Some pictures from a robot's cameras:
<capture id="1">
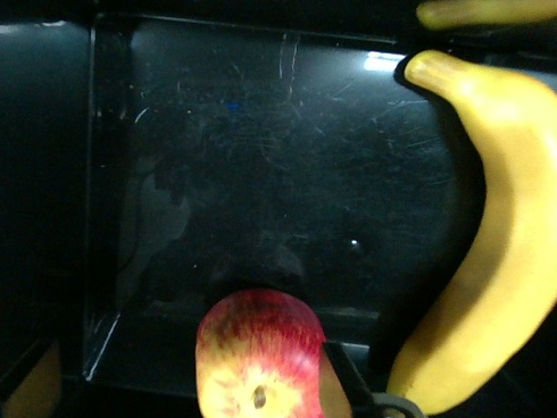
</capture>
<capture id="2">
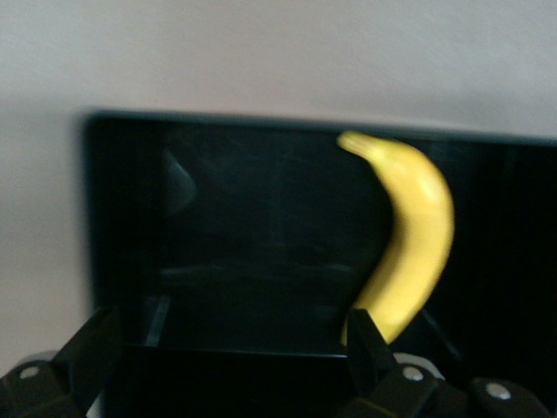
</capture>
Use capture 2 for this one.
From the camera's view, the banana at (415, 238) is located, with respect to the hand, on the right.
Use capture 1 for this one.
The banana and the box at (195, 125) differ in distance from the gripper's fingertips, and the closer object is the box.
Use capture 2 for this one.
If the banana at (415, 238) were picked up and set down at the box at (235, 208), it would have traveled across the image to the left.
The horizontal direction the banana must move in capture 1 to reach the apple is left.
